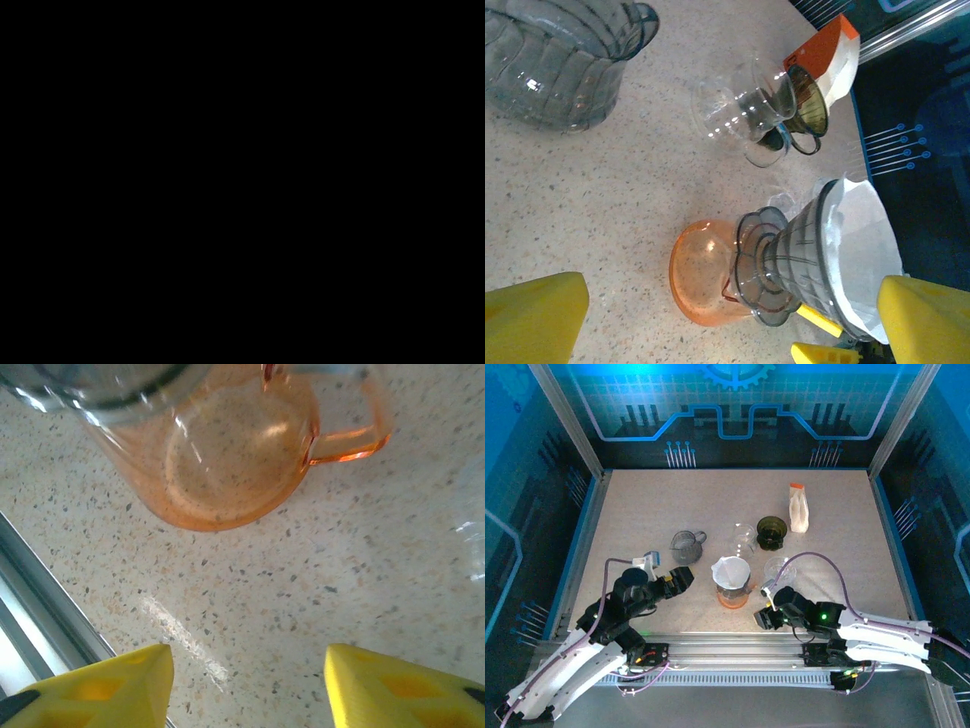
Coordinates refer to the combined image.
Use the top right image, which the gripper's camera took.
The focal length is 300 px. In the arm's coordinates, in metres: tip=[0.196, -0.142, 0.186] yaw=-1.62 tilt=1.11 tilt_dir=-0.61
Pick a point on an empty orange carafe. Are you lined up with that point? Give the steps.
Empty orange carafe: pixel (701, 269)
Spot straight below the gripper: (550, 293)
Offset right in the picture ≈ 0.139 m
Offset up in the picture ≈ 0.028 m
Picture right, in the arm's axes = (cos(yaw), sin(yaw)) = (cos(-1.62), sin(-1.62)) = (-0.049, -0.999)
Picture up, in the arm's axes = (-sin(yaw), cos(yaw)) = (0.999, -0.049)
Move = offset right · picture right + offset up · picture up = 0.139 · (-0.049, -0.999) + 0.028 · (0.999, -0.049) = (0.021, -0.140) m
Goal = tip + move = (0.196, -0.142) + (0.021, -0.140) = (0.217, -0.282) m
Distance to move = √(0.021² + (-0.140)²) = 0.142 m
Lined up (within 0.02 m)? 0.142 ≥ 0.02, so no
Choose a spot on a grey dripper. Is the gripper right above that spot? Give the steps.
Grey dripper: pixel (803, 254)
Spot straight below the gripper: (550, 293)
Offset right in the picture ≈ 0.090 m
Offset up in the picture ≈ 0.023 m
Picture right, in the arm's axes = (cos(yaw), sin(yaw)) = (cos(-1.62), sin(-1.62)) = (-0.049, -0.999)
Picture up, in the arm's axes = (-sin(yaw), cos(yaw)) = (0.999, -0.049)
Move = offset right · picture right + offset up · picture up = 0.090 · (-0.049, -0.999) + 0.023 · (0.999, -0.049) = (0.019, -0.091) m
Goal = tip + move = (0.196, -0.142) + (0.019, -0.091) = (0.215, -0.233) m
Distance to move = √(0.019² + (-0.091)²) = 0.093 m
Lined up (within 0.02 m)? 0.093 ≥ 0.02, so no
